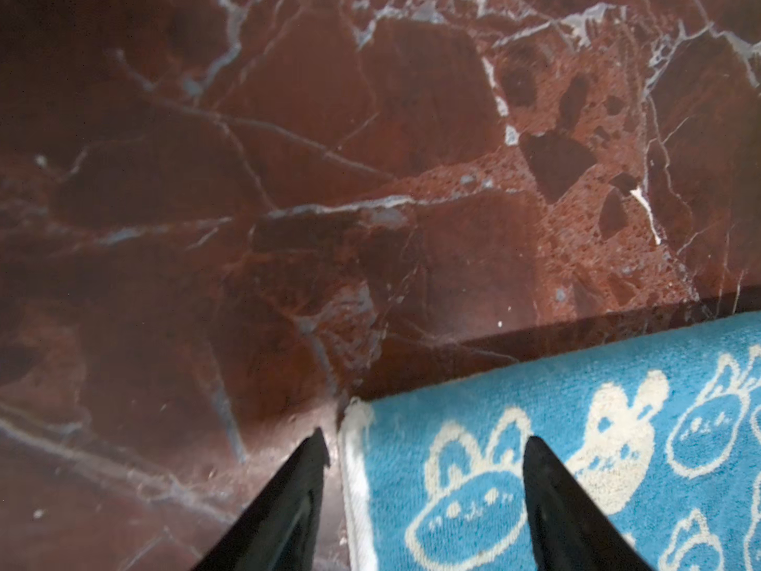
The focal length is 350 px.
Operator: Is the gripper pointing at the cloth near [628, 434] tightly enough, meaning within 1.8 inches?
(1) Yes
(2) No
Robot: (2)
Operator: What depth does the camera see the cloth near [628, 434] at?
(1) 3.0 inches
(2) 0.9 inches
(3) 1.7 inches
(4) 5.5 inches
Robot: (4)
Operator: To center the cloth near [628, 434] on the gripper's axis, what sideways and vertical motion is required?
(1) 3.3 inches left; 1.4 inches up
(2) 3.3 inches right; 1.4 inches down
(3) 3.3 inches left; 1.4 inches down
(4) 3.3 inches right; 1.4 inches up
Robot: (2)
